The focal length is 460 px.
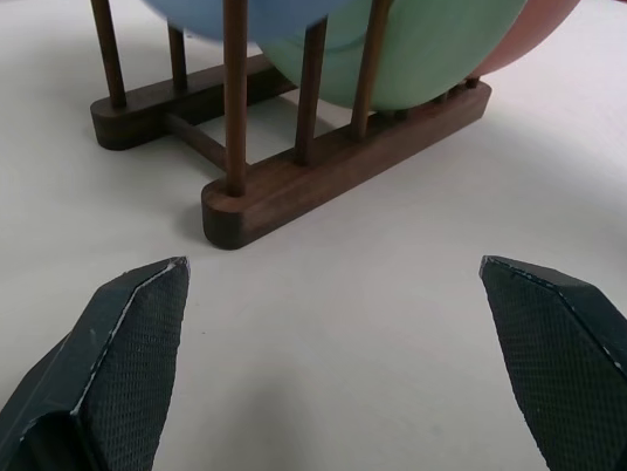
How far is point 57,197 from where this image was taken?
199mm

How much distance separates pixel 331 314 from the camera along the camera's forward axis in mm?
169

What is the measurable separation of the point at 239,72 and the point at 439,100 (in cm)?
15.4

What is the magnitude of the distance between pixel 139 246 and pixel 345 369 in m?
0.096

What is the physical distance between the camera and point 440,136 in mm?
275

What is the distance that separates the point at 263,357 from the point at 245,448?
3.1cm

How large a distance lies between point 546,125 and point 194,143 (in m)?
0.226

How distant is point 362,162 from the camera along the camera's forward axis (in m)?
0.226

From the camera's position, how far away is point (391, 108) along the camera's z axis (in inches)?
9.37

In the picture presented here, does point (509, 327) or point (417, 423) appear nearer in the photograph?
point (509, 327)

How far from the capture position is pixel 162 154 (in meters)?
0.232

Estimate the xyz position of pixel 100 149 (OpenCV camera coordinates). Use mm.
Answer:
(-109, -44, 230)

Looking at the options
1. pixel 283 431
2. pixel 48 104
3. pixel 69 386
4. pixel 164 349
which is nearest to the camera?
pixel 69 386

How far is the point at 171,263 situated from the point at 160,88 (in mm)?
181

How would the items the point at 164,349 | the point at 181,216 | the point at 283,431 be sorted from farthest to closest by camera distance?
the point at 181,216, the point at 283,431, the point at 164,349

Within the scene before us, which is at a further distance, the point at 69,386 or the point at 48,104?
the point at 48,104

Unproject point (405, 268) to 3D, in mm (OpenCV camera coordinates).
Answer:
(38, 14, 193)

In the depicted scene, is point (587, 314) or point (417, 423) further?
point (417, 423)

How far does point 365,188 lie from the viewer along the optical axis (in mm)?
232

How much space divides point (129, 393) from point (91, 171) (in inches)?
6.91

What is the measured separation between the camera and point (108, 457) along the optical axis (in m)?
0.061

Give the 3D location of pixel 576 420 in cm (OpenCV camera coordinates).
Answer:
(4.0, 2.8, 7.2)

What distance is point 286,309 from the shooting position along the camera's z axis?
16.9 cm
